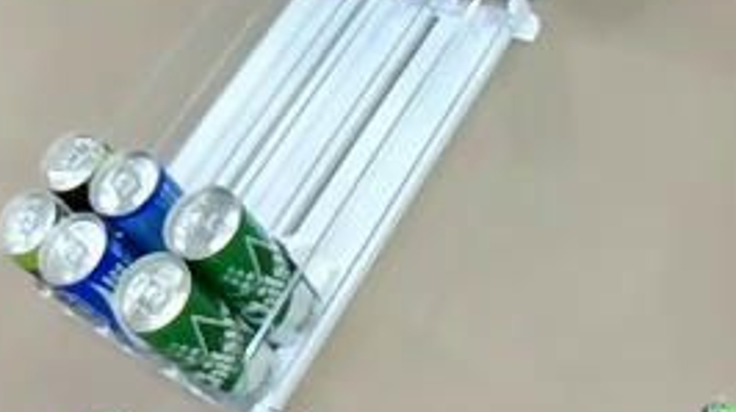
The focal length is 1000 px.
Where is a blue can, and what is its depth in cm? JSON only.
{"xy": [134, 192], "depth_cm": 61.5}
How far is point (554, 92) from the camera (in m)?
0.749
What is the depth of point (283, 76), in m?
0.830
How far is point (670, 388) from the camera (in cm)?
59.5
